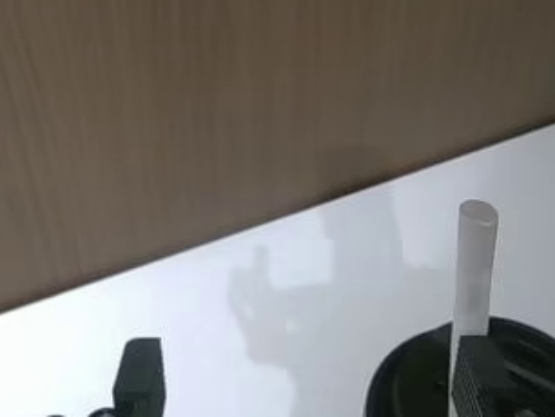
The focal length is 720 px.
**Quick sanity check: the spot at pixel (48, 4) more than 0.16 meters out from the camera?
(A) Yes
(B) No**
(A)

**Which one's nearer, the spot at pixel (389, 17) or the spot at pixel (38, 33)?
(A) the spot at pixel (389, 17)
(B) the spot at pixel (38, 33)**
(B)

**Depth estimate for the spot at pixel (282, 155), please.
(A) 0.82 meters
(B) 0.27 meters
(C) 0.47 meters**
(C)

